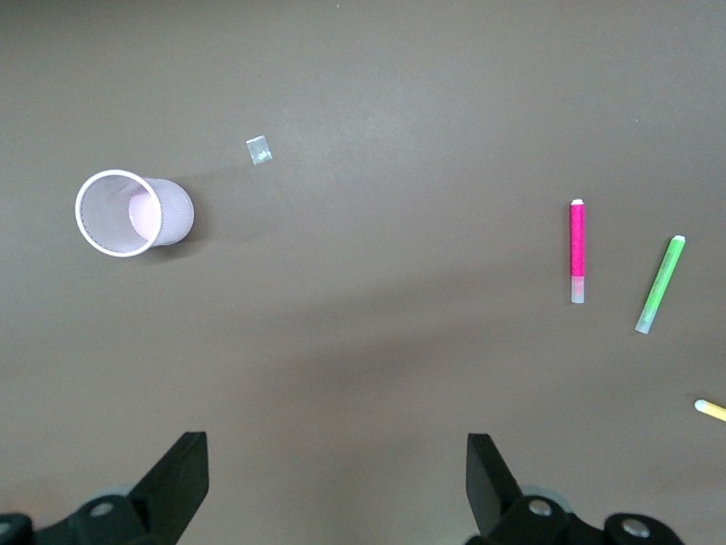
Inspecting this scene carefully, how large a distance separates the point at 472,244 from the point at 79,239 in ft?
1.618

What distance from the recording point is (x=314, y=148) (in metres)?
0.526

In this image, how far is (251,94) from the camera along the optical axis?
51.3 centimetres

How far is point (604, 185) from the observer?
0.537 meters

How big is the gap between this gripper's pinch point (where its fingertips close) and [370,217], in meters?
0.403

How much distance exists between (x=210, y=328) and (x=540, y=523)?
0.532 m

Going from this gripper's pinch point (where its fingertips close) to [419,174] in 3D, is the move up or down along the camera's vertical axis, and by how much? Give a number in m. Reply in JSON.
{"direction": "up", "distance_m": 0.187}

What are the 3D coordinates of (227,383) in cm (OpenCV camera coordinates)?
(-18.6, 14.1, 58.7)

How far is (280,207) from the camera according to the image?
540mm

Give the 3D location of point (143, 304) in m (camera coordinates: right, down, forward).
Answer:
(-0.288, 0.035, 0.565)

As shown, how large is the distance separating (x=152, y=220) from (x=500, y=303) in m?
0.443

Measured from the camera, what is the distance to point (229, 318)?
22.41 inches

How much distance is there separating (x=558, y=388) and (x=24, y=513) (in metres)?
0.772

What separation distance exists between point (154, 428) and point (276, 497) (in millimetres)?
195

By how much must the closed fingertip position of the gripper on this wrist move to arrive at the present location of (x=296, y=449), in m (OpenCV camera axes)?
(-0.086, 0.175, 0.442)

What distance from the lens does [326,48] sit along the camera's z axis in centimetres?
50.3

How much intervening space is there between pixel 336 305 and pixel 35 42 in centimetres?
46.2

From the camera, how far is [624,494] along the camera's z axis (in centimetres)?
62.1

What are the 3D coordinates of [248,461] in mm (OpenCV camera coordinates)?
(-164, 257, 610)

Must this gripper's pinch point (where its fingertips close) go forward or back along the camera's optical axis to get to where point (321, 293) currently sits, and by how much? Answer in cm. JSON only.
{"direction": "forward", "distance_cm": 39.9}

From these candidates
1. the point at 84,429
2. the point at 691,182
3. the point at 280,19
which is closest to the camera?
the point at 280,19

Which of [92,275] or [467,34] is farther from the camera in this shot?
[92,275]

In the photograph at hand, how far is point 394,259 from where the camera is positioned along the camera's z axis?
0.555 meters

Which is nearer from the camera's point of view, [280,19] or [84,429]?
[280,19]

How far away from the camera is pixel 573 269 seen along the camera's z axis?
0.554m

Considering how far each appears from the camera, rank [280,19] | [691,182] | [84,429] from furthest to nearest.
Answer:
[84,429], [691,182], [280,19]
